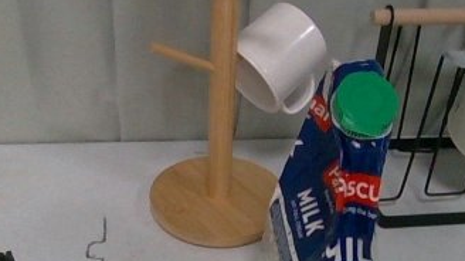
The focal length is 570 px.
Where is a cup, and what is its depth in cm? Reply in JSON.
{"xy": [279, 46], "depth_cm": 44.8}
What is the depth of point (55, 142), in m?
0.617
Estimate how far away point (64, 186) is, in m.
0.551
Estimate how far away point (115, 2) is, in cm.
49.6
